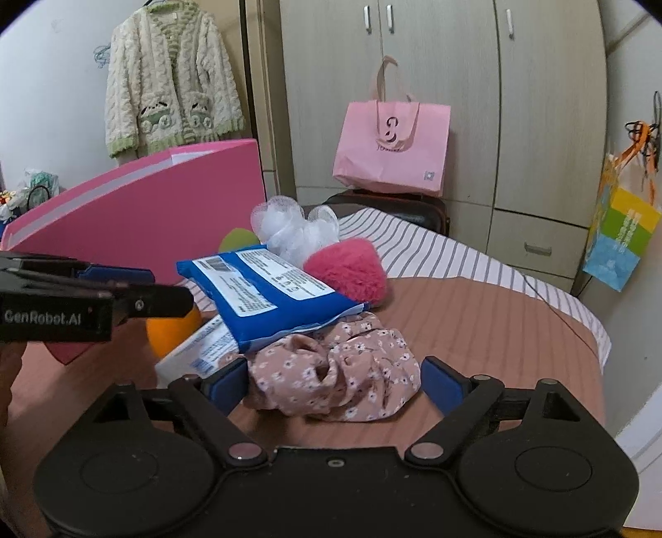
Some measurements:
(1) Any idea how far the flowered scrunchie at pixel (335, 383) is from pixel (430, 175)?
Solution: approximately 0.740 m
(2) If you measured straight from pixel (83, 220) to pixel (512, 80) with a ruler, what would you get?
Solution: approximately 0.977 m
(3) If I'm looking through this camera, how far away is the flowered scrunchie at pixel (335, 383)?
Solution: approximately 0.121 m
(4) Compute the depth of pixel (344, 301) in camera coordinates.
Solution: approximately 0.186 m
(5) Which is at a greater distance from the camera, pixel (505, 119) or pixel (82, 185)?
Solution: pixel (505, 119)
